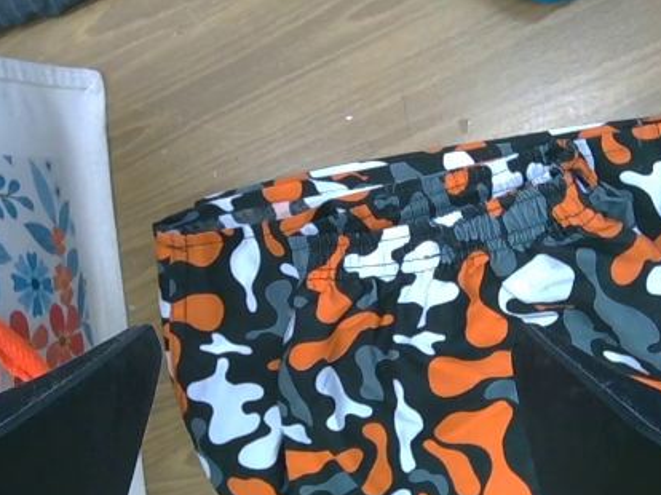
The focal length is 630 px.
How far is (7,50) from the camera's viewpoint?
0.426 metres

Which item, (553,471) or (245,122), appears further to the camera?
(245,122)

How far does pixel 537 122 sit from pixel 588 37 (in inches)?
2.07

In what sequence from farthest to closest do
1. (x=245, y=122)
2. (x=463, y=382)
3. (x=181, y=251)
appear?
1. (x=245, y=122)
2. (x=181, y=251)
3. (x=463, y=382)

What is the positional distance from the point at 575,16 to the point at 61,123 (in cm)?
30.7

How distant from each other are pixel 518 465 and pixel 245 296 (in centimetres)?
18.6

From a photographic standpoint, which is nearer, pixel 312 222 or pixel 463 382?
pixel 463 382

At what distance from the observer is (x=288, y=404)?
362mm

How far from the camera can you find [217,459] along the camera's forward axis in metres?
0.379

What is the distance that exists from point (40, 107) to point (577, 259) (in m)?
0.313

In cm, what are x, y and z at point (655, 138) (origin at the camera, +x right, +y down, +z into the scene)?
(17.0, -5.7, 31.9)

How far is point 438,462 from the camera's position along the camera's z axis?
0.357 m

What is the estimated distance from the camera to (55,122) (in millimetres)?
384

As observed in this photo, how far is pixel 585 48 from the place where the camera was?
33.8 centimetres

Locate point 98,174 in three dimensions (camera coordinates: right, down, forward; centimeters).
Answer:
(-14.8, -4.6, 40.7)

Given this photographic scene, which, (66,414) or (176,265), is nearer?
(66,414)

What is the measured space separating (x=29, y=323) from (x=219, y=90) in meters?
0.175

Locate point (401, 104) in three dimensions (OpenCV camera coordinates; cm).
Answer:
(4.2, -8.3, 36.5)

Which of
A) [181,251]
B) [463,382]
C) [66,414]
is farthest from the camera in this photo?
[181,251]

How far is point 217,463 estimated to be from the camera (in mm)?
380

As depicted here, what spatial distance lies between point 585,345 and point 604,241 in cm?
6.5

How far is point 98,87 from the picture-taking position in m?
0.407

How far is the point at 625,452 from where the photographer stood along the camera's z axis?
0.282ft
